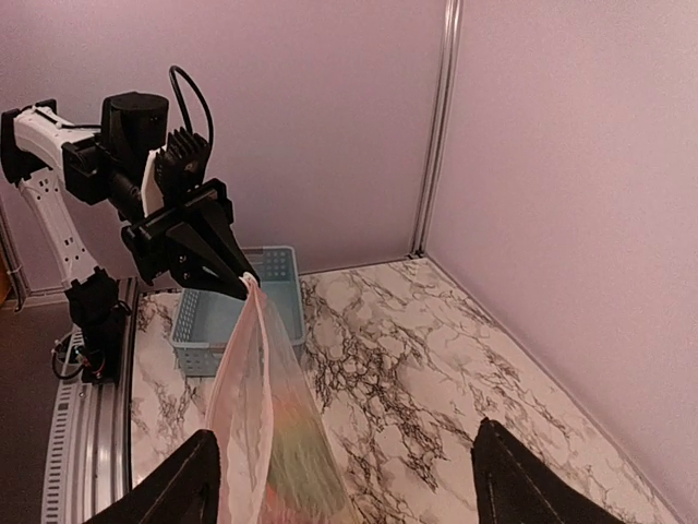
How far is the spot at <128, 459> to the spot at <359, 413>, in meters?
~0.345 m

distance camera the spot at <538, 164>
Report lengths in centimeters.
~62.2 cm

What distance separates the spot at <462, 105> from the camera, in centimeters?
~79.6 cm

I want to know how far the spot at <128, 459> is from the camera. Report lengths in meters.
~0.411 m

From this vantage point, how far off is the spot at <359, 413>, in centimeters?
~53.2 cm

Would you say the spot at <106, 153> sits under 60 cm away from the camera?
Yes

